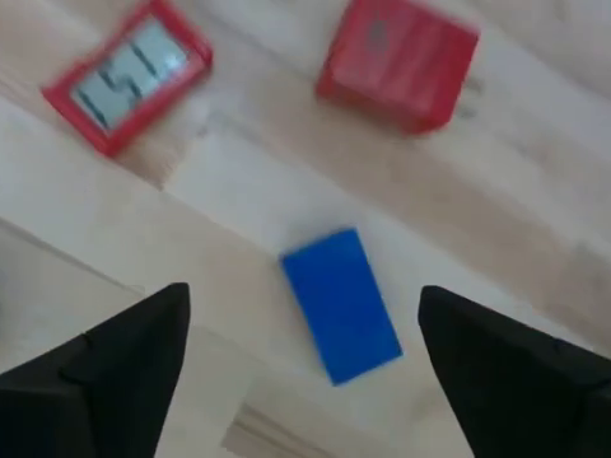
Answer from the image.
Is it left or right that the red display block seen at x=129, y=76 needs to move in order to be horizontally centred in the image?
right
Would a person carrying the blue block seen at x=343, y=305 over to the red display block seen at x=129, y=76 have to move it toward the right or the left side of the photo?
left
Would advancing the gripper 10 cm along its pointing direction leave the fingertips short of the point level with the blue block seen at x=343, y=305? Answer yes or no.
no
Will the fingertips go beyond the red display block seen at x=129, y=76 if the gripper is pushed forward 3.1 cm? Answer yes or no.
no
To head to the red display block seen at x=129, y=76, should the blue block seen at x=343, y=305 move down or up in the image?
up
